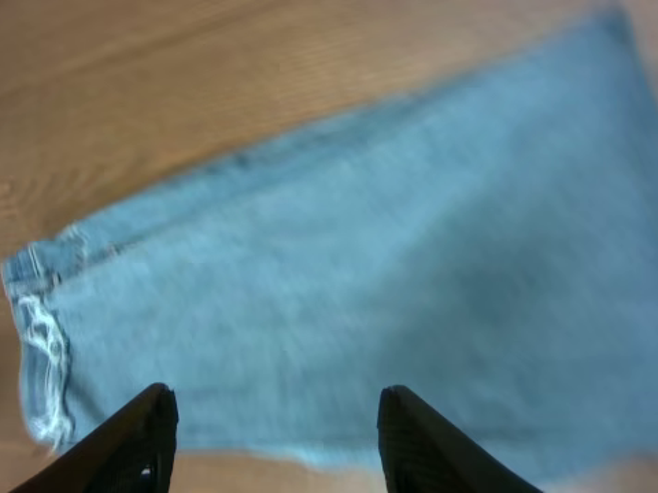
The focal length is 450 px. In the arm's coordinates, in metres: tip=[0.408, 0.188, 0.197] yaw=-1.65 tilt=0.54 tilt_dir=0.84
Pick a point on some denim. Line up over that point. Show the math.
Denim: at (448, 245)
Going straight down, the gripper lands at: (417, 267)
Gap right in the image ≈ 0.018 m
Gap up in the image ≈ 0.014 m
Image right, in the arm's axes = (cos(yaw), sin(yaw)) = (cos(-1.65), sin(-1.65)) = (-0.079, -0.997)
Image up, in the arm's axes = (-sin(yaw), cos(yaw)) = (0.997, -0.079)
Move = gap right * image right + gap up * image up = 0.018 * (-0.079, -0.997) + 0.014 * (0.997, -0.079) = (0.013, -0.019) m
Target = tip + move = (0.408, 0.188) + (0.013, -0.019) = (0.421, 0.169) m
Distance to move = sqrt(0.013^2 + (-0.019)^2) = 0.023 m
Lined up already (within 0.02 m)? 0.023 >= 0.02, so no
